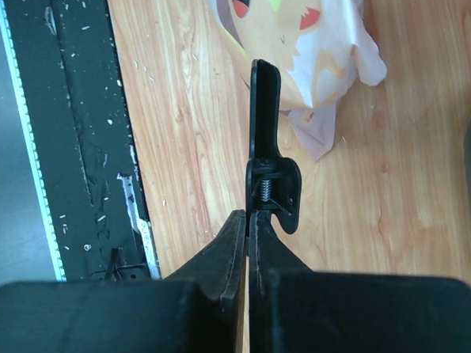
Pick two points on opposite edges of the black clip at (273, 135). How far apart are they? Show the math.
Physical size ≈ 6.2 cm
Edges: (273, 66), (273, 213)
Size in pixels = 213 - 66 = 147 px
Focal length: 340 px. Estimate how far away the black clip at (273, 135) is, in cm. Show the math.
Depth = focal length · physical size / size in pixels = 340 · 6.2 / 147 = 14.3 cm
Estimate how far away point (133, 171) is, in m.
0.39
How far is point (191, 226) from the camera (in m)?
0.38
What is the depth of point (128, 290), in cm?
3.3
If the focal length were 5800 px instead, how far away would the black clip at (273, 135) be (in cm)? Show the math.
Depth = focal length · physical size / size in pixels = 5800 · 6.2 / 147 = 244.6 cm
